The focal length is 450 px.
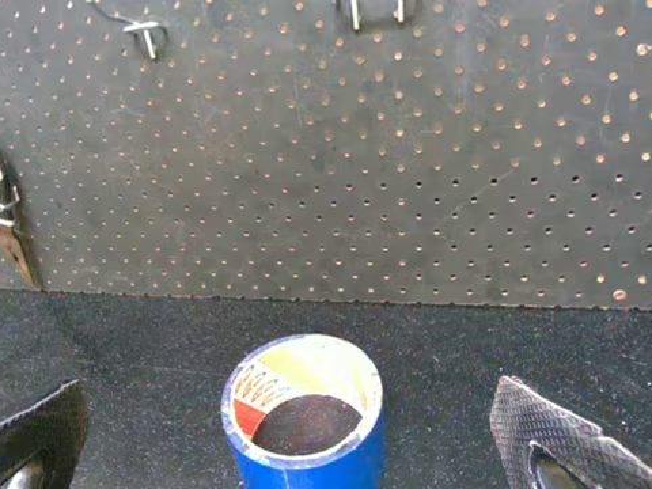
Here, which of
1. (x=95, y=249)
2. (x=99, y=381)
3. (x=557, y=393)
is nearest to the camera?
(x=557, y=393)

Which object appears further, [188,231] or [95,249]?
[95,249]

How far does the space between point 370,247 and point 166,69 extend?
0.213 m

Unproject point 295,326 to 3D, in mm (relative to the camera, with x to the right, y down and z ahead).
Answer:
(-26, 68, 370)

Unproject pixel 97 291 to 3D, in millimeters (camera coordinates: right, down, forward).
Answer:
(-238, 49, 443)

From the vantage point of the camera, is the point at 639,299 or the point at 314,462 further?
the point at 639,299

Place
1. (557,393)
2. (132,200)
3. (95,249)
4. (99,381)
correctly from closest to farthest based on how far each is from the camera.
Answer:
1. (557,393)
2. (99,381)
3. (132,200)
4. (95,249)

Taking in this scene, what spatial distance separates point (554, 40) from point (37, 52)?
15.22 inches

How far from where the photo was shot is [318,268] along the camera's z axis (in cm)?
38.4

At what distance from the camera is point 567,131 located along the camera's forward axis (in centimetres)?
30.6

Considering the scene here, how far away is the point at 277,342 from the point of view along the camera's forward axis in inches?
10.58

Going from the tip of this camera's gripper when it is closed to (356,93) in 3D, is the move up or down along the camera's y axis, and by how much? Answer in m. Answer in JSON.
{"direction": "up", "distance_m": 0.139}

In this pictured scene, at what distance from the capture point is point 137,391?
0.318m

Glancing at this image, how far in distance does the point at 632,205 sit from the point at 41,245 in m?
0.511

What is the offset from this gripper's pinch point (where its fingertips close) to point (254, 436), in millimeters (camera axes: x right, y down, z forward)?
(-36, 88, 172)

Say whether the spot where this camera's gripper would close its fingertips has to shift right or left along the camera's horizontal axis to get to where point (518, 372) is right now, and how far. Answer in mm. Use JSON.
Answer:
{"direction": "right", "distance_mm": 135}

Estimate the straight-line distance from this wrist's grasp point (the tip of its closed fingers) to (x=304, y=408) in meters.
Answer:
0.204

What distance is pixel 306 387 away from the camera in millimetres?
290

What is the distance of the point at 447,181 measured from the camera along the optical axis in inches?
13.14

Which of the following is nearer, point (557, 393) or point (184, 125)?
point (557, 393)

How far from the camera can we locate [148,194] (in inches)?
15.18

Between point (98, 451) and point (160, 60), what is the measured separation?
284 millimetres

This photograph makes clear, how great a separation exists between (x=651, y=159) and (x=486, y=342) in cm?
16.0

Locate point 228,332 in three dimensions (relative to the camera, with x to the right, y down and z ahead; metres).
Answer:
(-0.082, 0.074, 0.370)

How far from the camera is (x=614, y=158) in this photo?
0.307 metres

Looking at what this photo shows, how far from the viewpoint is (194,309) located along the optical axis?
405 mm

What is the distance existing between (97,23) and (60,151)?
0.391ft
